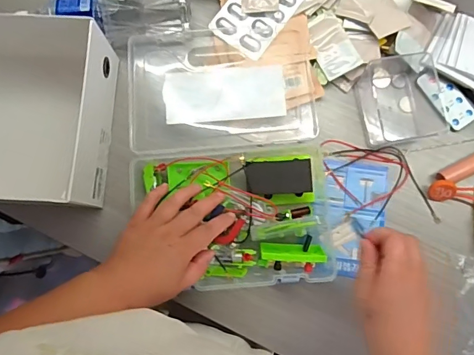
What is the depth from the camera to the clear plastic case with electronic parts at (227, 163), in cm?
52.9
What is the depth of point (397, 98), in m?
0.535
